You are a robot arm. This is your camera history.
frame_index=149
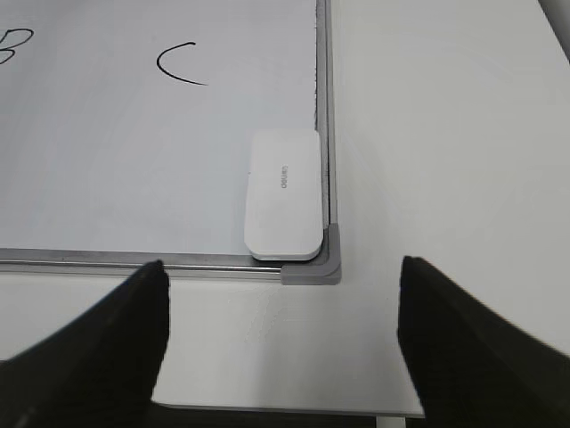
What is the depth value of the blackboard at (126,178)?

About 15.9 in

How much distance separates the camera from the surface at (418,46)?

About 20.0 in

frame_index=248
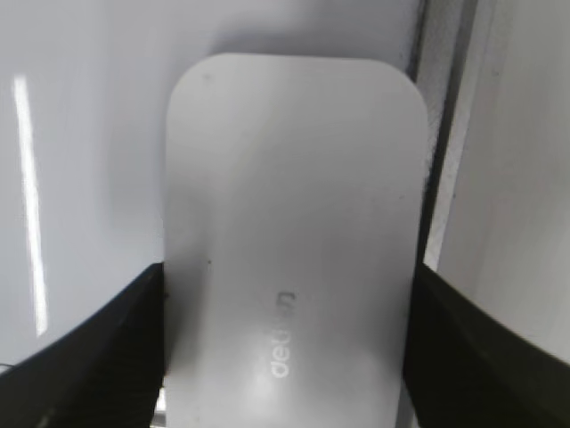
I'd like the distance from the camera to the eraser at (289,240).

About 4.0 in

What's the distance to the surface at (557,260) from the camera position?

About 6.2 in

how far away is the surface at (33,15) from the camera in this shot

About 5.6 in

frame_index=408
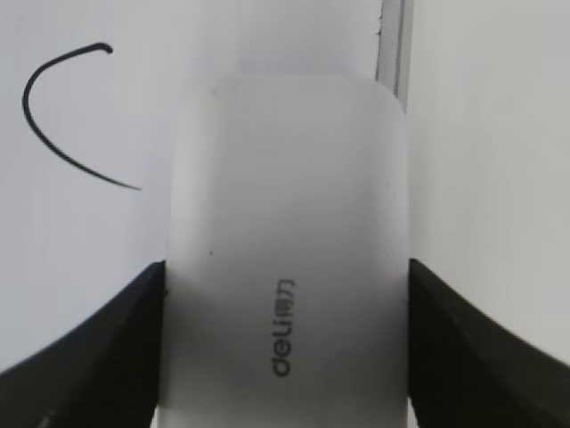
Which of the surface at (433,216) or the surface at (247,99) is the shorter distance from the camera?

The surface at (247,99)

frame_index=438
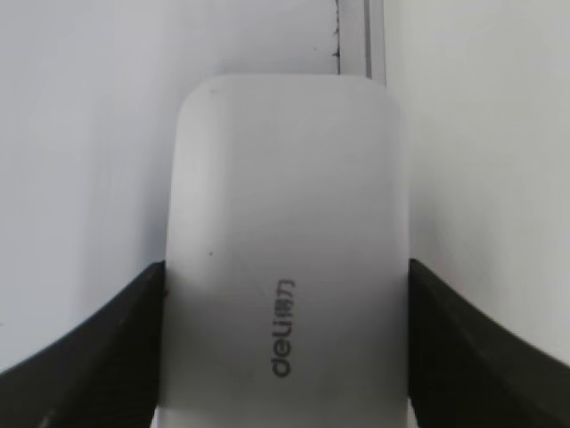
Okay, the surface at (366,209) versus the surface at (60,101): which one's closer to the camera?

The surface at (366,209)

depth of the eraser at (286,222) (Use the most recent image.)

About 4.2 in

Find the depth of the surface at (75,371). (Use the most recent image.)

About 2.7 in

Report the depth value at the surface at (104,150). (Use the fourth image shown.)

About 6.9 in

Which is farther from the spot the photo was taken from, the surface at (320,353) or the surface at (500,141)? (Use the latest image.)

The surface at (500,141)

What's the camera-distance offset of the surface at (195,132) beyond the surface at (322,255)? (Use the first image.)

About 3.5 in

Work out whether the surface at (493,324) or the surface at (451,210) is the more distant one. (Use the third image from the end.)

The surface at (451,210)

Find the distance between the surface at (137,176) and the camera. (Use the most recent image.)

About 6.8 in

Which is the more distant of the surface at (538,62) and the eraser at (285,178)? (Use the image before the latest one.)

The surface at (538,62)

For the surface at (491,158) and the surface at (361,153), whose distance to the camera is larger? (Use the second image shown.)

The surface at (491,158)

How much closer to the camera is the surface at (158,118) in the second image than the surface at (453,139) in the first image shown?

11.0 in

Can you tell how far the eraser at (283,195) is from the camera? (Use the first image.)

About 14.4 in

